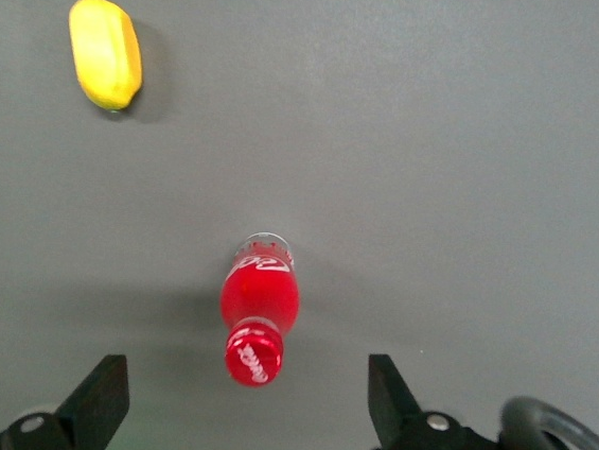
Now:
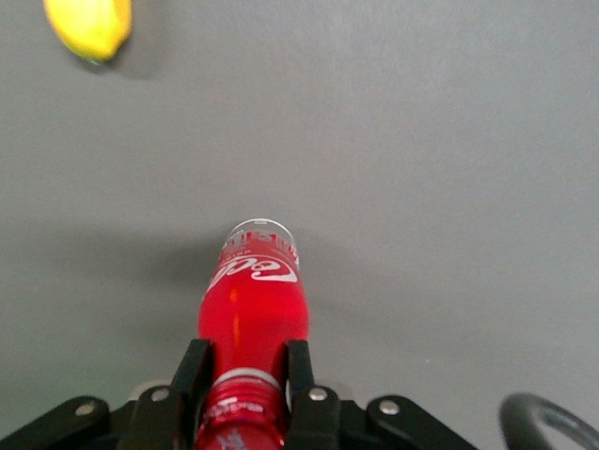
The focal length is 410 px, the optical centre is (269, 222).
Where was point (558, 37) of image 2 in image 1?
[498, 60]
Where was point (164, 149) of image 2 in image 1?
[175, 178]
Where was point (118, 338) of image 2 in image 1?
[141, 349]
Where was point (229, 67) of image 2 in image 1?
[225, 106]
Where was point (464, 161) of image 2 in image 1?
[433, 170]
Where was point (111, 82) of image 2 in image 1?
[128, 126]
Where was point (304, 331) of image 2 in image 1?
[292, 303]
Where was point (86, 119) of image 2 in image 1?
[108, 158]
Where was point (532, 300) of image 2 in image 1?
[511, 289]
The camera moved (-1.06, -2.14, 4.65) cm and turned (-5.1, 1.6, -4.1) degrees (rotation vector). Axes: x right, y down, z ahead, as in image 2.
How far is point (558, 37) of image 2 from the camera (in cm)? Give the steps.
In image 1: (498, 60)
Lens distortion: small
Corrected for the turn = (498, 60) rotated by (5.1, -1.6, 4.1) degrees = (504, 36)
Parallax in x = 504 - 558 = -54 px
Pixels from centre = 504 - 269 = 235 px
Depth = (focal length * move right - pixels from centre * move ahead) / parallax = (410 * (-1.06) - 235 * 4.65) / (-54) = (-434.6 - 1092.75) / (-54) = -1527.35 / (-54) = 28.3 cm
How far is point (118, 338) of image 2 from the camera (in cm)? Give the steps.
In image 1: (141, 349)
Lens distortion: small
Corrected for the turn = (141, 349) rotated by (5.1, -1.6, 4.1) degrees = (124, 301)
Parallax in y = 301 - 338 = -37 px
Pixels from centre = 301 - 222 = 79 px
Depth = (focal length * move down - pixels from centre * move ahead) / parallax = (410 * (-2.14) - 79 * 4.65) / (-37) = (-877.4 - 367.35) / (-37) = -1244.75 / (-37) = 33.6 cm
